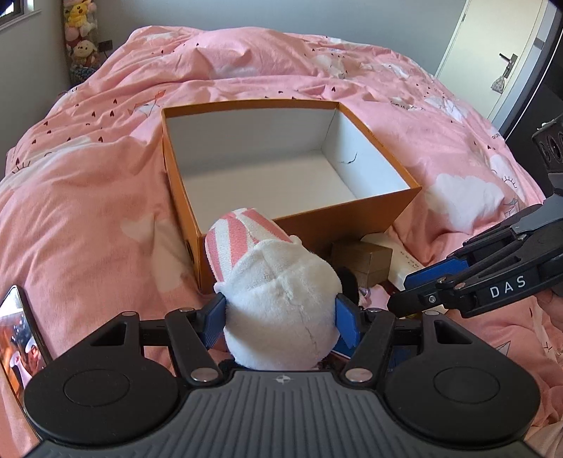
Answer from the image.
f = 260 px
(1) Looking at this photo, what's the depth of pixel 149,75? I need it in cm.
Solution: Maybe 50.2 cm.
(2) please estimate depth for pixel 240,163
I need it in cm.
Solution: 42.2 cm or so.
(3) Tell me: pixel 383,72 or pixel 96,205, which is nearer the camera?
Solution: Pixel 96,205, by the look of it.
